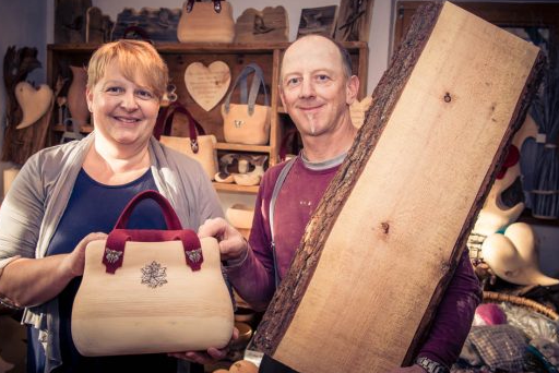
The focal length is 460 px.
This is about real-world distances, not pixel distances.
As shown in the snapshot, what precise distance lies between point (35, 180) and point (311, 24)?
9.01ft

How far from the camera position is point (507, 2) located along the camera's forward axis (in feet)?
11.8

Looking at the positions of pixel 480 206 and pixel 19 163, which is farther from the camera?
pixel 19 163

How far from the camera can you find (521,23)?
3611 millimetres

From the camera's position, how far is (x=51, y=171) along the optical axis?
1.32 meters

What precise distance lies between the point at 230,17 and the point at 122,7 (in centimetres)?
121

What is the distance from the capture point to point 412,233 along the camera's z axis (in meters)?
1.20

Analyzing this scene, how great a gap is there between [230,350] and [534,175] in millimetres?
2676

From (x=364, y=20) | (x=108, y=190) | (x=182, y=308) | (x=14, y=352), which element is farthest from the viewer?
(x=364, y=20)

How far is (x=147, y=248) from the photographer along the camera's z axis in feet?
3.66

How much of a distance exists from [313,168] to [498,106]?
0.53 meters

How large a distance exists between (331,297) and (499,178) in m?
2.67

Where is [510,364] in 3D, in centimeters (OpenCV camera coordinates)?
(134, 104, 275)

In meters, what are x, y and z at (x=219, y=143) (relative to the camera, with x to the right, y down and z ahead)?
(-0.46, -0.33, 3.51)

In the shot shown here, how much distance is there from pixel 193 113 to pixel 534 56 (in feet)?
9.72

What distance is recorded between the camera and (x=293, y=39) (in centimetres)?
378

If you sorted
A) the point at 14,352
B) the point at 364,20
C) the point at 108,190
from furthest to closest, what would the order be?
the point at 364,20, the point at 14,352, the point at 108,190

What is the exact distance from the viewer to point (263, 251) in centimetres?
154

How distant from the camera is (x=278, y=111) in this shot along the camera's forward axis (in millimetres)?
3420

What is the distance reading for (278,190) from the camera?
1.50 m

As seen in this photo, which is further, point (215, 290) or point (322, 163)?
point (322, 163)

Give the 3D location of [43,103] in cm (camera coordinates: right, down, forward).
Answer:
(-190, -67, 360)

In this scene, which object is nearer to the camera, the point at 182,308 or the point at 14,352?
the point at 182,308
